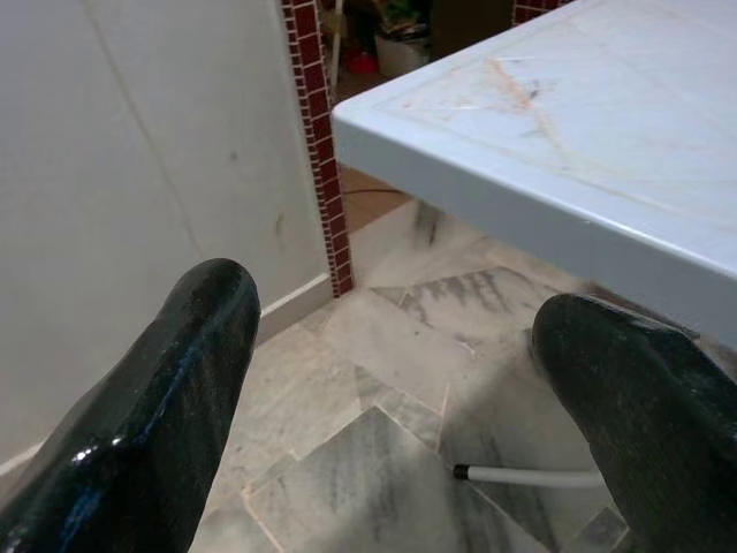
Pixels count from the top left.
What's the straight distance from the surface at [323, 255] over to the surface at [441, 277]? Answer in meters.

0.326 m

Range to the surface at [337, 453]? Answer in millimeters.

915 mm

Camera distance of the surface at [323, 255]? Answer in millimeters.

1140 mm

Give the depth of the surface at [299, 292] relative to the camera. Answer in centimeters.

113.7 cm

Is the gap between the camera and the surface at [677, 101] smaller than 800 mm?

yes

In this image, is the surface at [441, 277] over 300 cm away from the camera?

no

